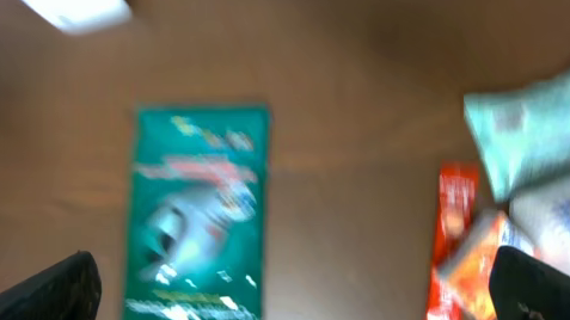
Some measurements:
<question>From where this photo was taken, how far away is the spot at pixel (118, 201)? Tell me briefly.</question>
<answer>Roughly 404 mm.</answer>
<question>What is the direct line distance between the spot at pixel (8, 301) and the spot at pixel (529, 157)? Tell me briefly.</question>
<answer>366 mm</answer>
<question>Which of the two, the spot at pixel (187, 106) or the spot at pixel (8, 301), is further from the camera? Tell me briefly.</question>
<answer>That's the spot at pixel (187, 106).</answer>
